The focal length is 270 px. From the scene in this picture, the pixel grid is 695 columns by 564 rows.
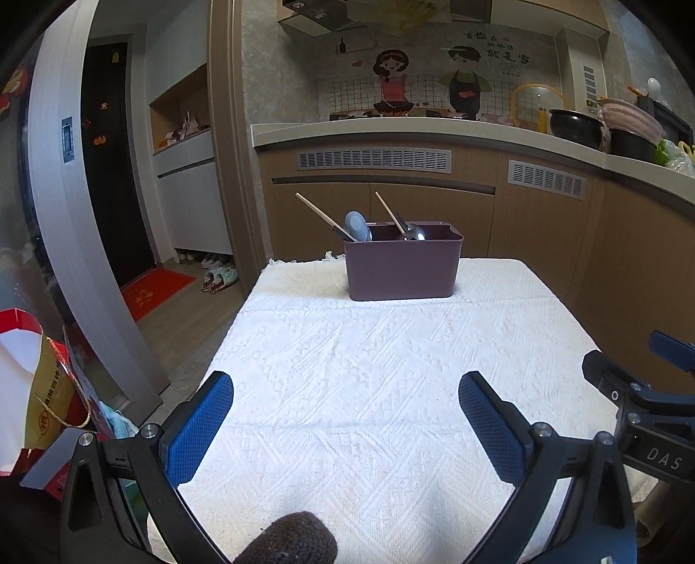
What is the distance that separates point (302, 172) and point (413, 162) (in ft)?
1.454

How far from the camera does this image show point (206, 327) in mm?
1223

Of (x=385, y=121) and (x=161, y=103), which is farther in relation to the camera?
(x=161, y=103)

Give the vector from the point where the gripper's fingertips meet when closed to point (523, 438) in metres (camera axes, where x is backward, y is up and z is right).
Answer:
(0.072, -0.008, 0.053)

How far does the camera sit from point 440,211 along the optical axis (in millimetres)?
844

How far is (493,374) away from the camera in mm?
285

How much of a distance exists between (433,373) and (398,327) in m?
0.096

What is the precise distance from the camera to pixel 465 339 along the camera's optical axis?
34.4 centimetres

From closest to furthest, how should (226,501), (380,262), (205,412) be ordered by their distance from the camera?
(205,412) → (226,501) → (380,262)

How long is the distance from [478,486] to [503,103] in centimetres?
149.8

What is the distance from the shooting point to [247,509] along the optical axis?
0.168m

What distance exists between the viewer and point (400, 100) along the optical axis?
1.124 metres

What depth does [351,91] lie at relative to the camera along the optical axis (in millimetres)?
1191

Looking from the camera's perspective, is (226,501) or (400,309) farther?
(400,309)

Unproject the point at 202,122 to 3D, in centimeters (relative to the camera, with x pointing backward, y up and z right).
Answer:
(-149.3, 130.9, -108.4)

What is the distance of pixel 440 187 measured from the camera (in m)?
0.804

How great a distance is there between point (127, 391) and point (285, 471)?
84.2cm

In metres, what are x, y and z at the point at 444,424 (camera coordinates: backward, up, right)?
(-0.237, -0.132, 0.100)

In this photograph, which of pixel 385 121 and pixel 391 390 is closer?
pixel 391 390

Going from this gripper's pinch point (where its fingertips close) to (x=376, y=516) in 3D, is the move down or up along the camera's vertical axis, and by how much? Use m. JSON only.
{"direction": "down", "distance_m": 0.149}

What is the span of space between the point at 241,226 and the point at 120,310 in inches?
25.05

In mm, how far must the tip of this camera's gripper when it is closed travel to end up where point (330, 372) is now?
193

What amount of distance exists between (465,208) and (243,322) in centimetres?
76.5

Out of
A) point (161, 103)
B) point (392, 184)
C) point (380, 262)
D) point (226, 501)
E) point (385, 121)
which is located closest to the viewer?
point (226, 501)

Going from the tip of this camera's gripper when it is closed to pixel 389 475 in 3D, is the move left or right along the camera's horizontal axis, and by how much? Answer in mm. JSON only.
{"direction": "right", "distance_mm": 39}

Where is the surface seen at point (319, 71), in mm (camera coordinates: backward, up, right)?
(-1174, 1330, -156)

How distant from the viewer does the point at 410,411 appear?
25.7 centimetres
